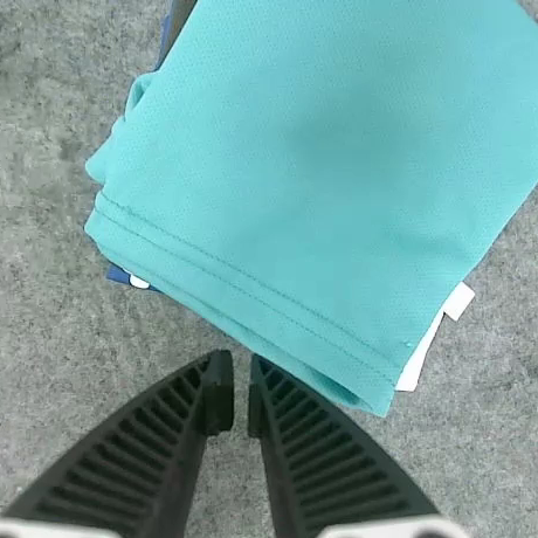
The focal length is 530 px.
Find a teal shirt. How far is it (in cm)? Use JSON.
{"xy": [352, 176], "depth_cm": 19.6}
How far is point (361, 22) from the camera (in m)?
0.189
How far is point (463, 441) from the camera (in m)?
0.293
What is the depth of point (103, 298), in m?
0.269
